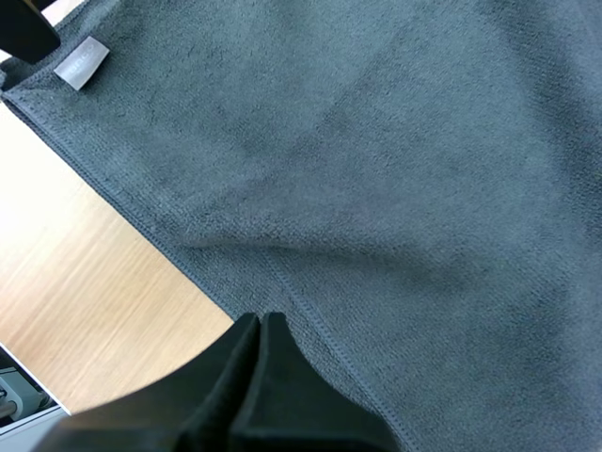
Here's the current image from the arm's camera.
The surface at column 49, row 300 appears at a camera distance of 215 mm.
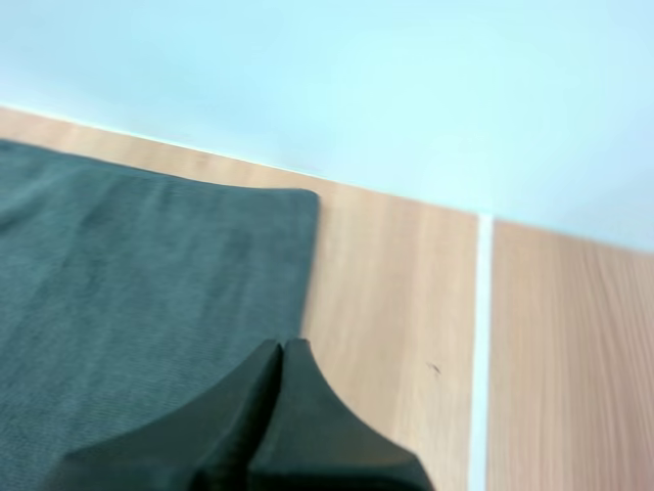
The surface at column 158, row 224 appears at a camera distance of 342 mm.
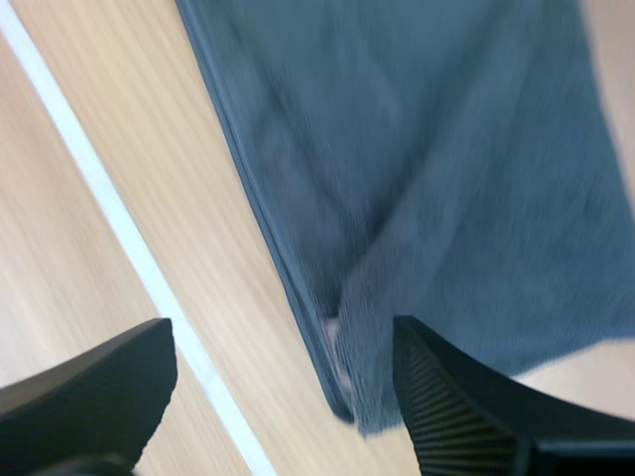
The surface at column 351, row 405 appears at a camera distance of 178 mm.
